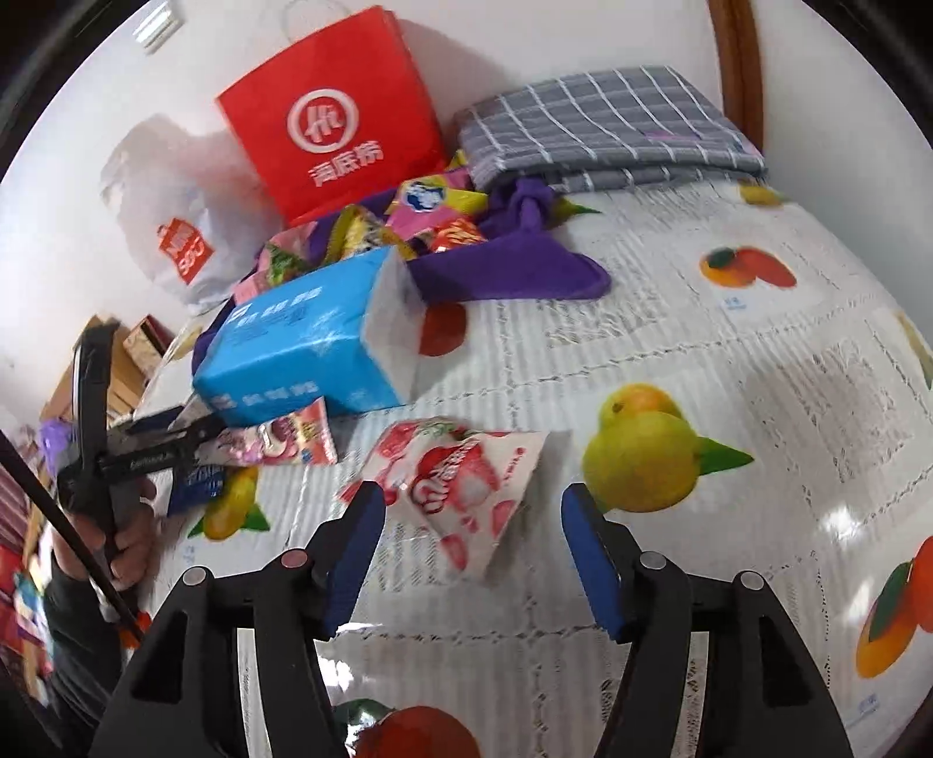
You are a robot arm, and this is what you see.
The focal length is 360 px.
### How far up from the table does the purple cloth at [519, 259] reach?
It's 3.8 cm tall.

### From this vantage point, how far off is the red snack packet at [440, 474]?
I'd estimate 14.1 cm.

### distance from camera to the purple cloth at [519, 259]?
Depth: 20.8 cm.

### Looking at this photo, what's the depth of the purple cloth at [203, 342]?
Depth: 27.9 cm.

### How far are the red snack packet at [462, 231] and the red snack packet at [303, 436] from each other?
Somewhere around 18.2 cm.

